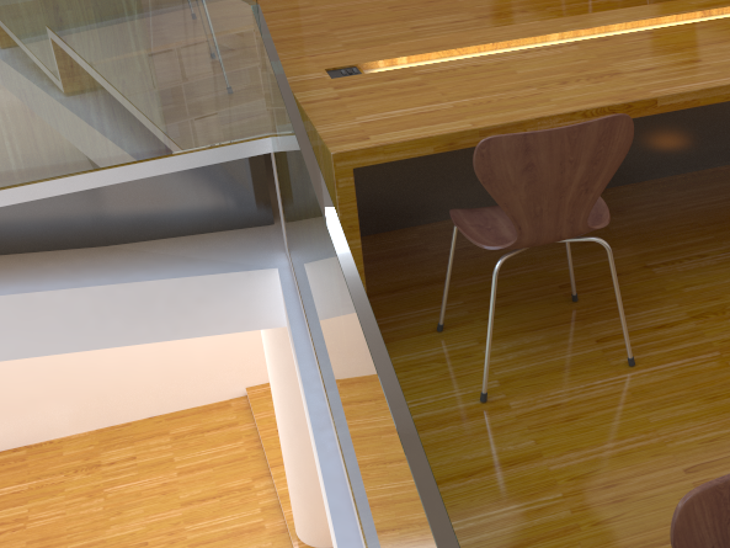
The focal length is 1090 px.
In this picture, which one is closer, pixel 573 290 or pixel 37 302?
pixel 573 290

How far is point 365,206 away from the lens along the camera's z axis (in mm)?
3524

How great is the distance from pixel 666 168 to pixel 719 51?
0.76 metres

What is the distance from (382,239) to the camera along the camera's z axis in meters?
3.54

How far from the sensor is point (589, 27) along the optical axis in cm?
332

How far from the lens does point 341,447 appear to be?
257cm

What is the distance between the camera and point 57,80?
312cm

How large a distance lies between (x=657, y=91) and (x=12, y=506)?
228 inches

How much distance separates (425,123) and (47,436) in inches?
232

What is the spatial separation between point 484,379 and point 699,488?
53.5 inches

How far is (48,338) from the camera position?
3405 mm

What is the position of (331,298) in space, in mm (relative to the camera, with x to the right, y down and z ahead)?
(-62, 47, 2071)

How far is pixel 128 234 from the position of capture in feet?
11.9

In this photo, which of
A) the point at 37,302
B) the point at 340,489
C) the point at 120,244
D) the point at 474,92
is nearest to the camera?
the point at 340,489

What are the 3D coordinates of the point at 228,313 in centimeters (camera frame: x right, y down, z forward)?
(-44, 13, 357)

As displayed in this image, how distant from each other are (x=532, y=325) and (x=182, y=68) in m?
1.24

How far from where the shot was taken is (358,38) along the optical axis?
418 cm

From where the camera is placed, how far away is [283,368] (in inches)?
234

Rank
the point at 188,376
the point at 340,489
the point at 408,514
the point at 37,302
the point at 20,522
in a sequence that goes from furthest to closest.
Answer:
the point at 188,376, the point at 20,522, the point at 37,302, the point at 340,489, the point at 408,514

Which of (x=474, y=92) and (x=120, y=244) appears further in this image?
(x=120, y=244)

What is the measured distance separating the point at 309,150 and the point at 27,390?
19.7 ft

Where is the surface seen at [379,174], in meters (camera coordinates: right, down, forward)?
(0.05, -0.31, 3.49)
